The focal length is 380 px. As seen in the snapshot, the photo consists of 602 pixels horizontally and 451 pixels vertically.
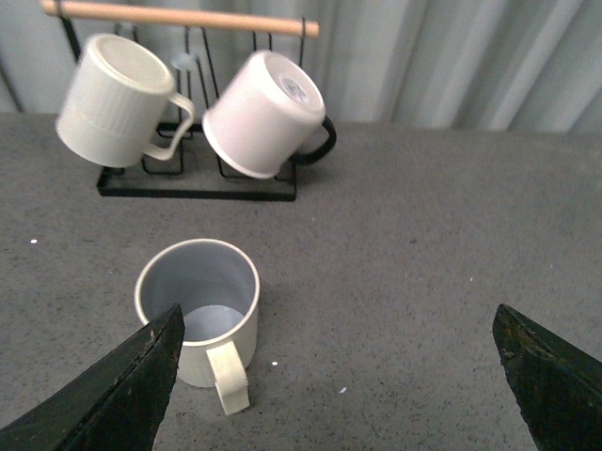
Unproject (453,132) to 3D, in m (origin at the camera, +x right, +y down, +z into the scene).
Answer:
(0.242, -0.154, 0.592)

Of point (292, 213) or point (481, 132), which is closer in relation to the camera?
point (292, 213)

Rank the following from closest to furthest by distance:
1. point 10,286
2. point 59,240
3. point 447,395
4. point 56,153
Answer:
point 447,395
point 10,286
point 59,240
point 56,153

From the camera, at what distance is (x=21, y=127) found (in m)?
0.494

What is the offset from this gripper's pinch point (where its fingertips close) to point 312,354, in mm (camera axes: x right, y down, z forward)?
(2, 86, 226)

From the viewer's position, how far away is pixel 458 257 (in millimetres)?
416

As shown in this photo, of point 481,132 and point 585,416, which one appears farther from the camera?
point 481,132

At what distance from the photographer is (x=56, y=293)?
340 millimetres

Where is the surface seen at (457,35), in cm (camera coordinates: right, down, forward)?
(21.3, -26.7, 50.8)

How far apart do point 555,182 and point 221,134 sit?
18.67 inches

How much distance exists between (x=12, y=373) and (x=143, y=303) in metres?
0.145

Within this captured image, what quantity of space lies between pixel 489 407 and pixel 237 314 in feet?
0.752

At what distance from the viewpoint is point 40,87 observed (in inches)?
19.70

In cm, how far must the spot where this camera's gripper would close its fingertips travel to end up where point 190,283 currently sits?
23.2

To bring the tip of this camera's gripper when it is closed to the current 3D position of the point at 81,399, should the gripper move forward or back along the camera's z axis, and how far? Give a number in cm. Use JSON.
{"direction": "back", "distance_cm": 3.5}

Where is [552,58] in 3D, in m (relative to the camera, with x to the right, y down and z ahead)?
(0.370, -0.253, 0.547)

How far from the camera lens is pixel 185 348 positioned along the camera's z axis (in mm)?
231

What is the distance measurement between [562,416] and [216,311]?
0.300m

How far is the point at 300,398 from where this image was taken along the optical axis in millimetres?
301

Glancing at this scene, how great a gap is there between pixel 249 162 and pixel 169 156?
9.8 cm

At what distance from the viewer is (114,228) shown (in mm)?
397

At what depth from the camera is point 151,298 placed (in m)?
0.263

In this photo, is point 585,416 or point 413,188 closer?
point 585,416

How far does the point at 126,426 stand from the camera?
7.3cm

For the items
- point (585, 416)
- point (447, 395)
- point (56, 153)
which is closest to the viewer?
point (585, 416)

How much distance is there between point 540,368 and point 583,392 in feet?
0.035

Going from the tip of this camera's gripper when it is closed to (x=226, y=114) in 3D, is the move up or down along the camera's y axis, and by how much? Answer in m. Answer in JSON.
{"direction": "up", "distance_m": 0.129}
